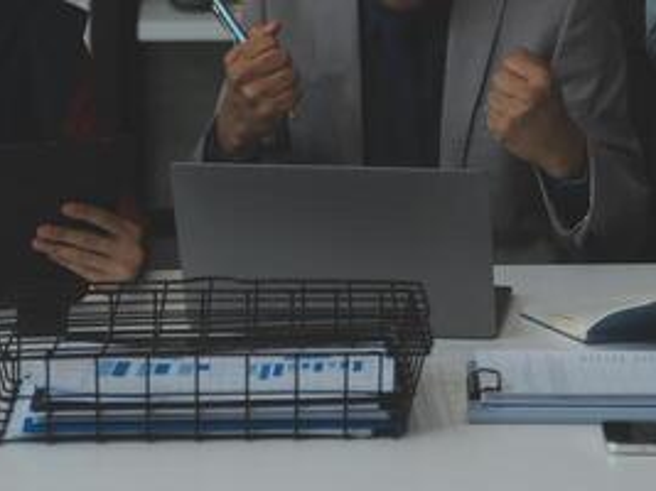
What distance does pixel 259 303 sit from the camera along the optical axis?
1408mm

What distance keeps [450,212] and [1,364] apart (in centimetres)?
41

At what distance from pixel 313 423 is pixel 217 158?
0.73m

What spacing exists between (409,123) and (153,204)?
107cm

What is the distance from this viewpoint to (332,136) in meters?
1.97

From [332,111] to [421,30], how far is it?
15 centimetres

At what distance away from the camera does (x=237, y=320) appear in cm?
137

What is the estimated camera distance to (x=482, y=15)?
6.29 feet

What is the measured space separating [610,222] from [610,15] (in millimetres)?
341

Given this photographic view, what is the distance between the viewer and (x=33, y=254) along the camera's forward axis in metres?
1.58

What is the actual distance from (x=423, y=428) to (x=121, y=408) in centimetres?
23

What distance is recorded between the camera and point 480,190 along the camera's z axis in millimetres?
1365

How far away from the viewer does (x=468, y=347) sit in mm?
1448

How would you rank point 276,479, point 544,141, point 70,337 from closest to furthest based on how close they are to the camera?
point 276,479
point 70,337
point 544,141

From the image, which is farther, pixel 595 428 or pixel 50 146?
pixel 50 146

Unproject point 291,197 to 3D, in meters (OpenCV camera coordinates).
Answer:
(-0.03, -0.04, 1.43)

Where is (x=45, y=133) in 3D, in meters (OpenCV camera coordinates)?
(-0.38, -0.15, 2.13)

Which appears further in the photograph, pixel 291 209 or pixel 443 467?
pixel 291 209

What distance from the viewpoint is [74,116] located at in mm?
2110

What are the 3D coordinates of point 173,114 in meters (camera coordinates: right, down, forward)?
(-0.29, -0.25, 2.96)

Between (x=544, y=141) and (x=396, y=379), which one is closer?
(x=396, y=379)

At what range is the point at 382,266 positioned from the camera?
1.44 meters

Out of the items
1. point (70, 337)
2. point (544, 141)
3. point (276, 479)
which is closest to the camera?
point (276, 479)
